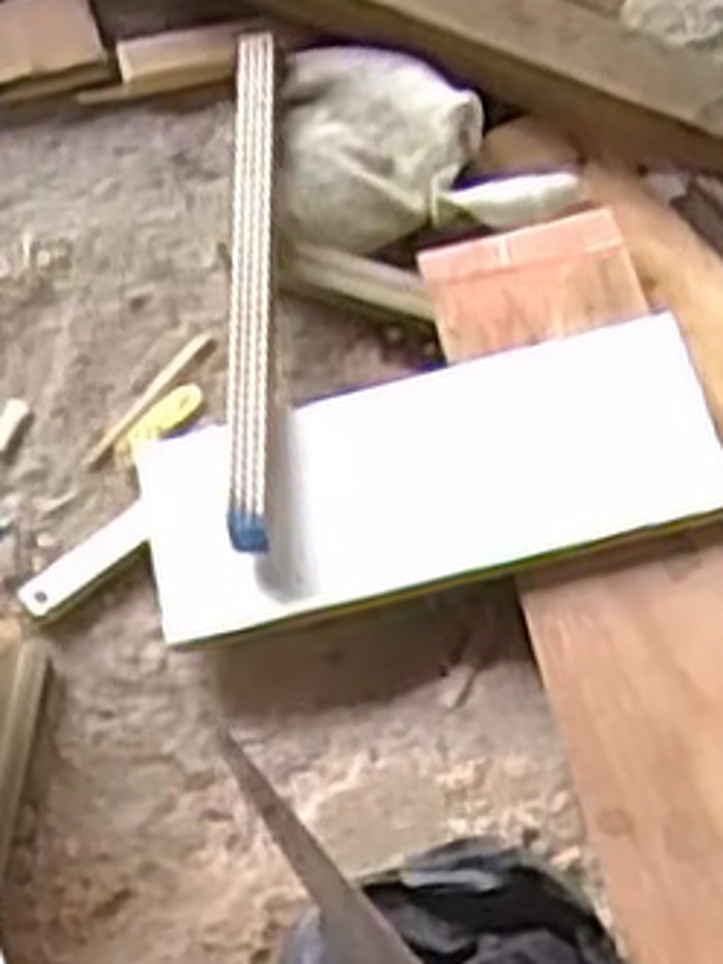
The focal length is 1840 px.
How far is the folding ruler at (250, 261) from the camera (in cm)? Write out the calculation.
Edge pixels: (256, 31), (247, 554)
Actual size: about 25.9 cm
Apparent size = sqrt((256 - 247)^2 + (554 - 31)^2) = 523 px
Distance = focal length * actual size / apparent size = 1840 * 25.9 / 523 = 91.1 cm
